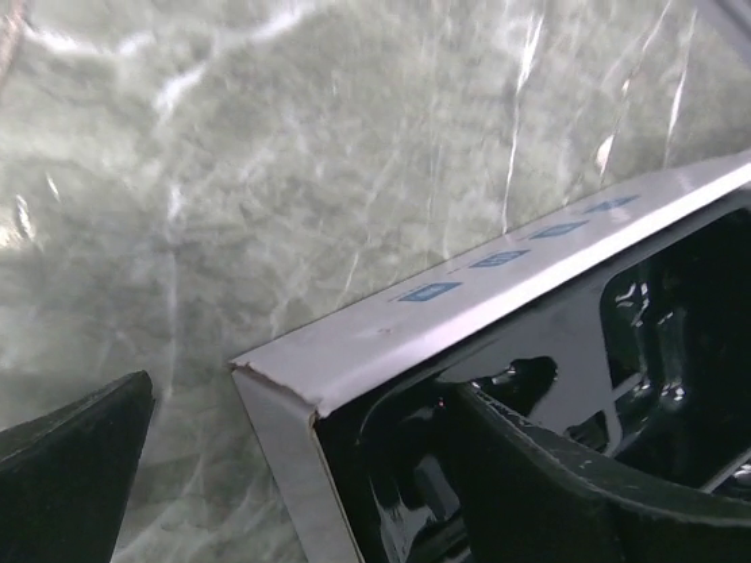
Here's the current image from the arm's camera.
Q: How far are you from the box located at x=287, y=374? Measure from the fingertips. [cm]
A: 1.9 cm away.
